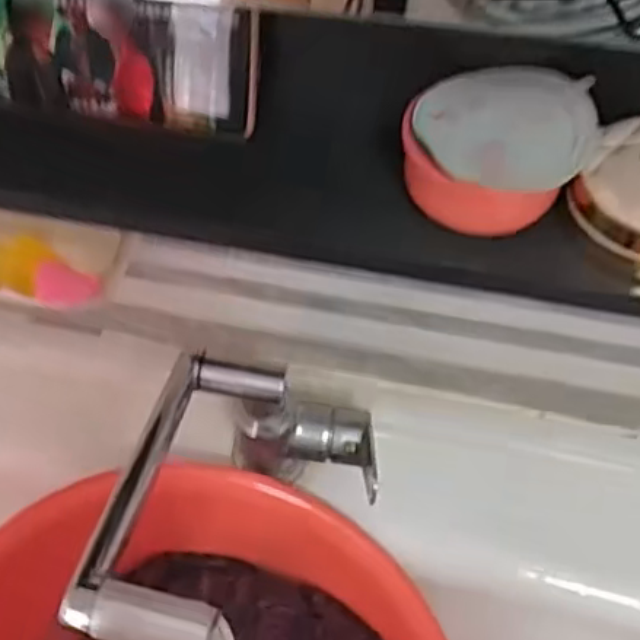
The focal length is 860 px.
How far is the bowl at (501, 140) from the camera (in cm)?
38.4
